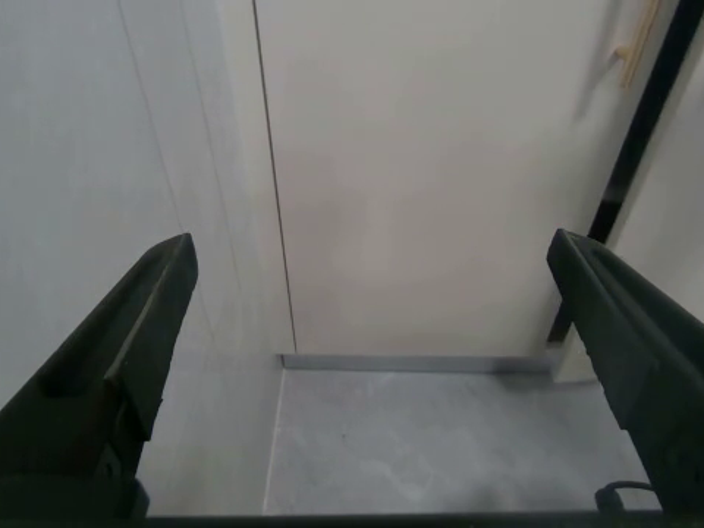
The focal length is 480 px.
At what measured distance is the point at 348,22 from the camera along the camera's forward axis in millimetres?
441

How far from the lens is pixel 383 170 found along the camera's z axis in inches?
21.09

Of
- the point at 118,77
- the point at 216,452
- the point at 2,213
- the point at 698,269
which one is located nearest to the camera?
the point at 2,213

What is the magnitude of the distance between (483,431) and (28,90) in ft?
2.553

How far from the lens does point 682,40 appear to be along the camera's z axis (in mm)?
470

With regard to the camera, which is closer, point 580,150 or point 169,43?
point 169,43

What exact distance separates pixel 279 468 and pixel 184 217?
53.9 cm

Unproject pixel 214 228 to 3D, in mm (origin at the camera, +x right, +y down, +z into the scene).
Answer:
(-118, -31, 407)

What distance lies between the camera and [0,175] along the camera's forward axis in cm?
16.0

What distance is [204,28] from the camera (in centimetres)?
38.7

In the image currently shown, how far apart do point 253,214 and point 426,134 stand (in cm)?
22.5

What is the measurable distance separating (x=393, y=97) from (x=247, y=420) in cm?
40.2

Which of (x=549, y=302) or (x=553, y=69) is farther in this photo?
(x=549, y=302)

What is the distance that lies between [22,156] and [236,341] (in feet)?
1.158

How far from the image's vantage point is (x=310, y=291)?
65.2 cm

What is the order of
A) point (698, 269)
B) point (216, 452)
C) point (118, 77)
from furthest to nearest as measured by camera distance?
point (698, 269), point (216, 452), point (118, 77)

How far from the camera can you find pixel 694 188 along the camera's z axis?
55.6 cm

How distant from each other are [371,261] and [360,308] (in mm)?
89

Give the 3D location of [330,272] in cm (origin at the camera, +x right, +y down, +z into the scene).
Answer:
(-2.9, 1.1, 63.0)

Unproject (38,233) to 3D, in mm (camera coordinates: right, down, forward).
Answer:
(-121, -12, 180)

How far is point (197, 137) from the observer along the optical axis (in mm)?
361

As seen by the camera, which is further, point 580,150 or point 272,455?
point 272,455

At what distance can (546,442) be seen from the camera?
2.537 feet
